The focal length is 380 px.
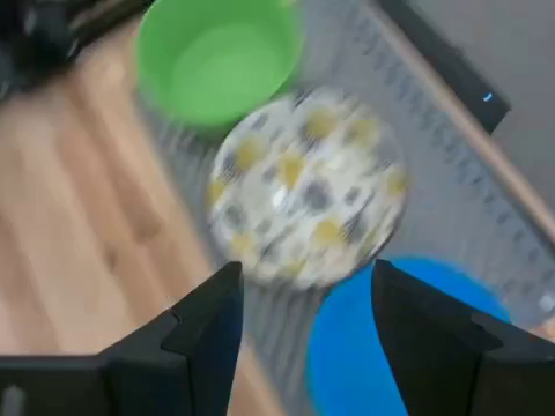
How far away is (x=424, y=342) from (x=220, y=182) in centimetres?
18.0

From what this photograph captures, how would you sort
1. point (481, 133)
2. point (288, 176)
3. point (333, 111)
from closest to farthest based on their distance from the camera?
point (333, 111) → point (288, 176) → point (481, 133)

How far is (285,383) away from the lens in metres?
0.388

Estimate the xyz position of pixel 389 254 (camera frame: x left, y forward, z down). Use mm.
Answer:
(-81, 274, 34)

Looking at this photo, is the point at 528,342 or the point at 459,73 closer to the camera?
the point at 528,342

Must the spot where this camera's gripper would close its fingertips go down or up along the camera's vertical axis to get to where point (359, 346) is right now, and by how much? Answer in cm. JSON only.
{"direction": "down", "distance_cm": 7.5}

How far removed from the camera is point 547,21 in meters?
0.448

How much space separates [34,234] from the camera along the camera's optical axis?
1.484 feet

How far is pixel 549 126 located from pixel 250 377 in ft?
1.403

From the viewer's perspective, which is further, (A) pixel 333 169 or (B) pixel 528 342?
(A) pixel 333 169

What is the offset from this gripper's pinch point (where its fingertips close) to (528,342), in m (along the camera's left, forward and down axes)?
(-0.033, -0.047, 0.003)

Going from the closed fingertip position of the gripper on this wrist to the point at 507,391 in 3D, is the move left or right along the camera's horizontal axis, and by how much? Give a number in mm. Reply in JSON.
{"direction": "right", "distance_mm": 24}

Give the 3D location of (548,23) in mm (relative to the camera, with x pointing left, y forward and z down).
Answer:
(-321, 447, -218)

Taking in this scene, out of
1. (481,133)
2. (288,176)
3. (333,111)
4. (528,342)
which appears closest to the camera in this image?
(528,342)

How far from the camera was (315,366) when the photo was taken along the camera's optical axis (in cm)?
25.5

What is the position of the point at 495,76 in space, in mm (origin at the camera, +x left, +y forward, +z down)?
(-250, 433, -151)

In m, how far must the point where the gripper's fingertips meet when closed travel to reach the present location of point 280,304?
0.307

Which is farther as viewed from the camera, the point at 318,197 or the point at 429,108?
the point at 429,108

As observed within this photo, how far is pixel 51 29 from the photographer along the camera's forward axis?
47.1cm

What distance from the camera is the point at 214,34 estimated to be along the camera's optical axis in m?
0.313

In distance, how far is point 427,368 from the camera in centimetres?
7.5

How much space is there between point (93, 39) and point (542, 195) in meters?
0.586

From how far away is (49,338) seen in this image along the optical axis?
0.421m

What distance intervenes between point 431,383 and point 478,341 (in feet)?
0.054

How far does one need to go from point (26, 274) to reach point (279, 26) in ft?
1.327

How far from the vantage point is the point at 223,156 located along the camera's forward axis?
0.785 feet

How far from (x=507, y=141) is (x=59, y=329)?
21.44 inches
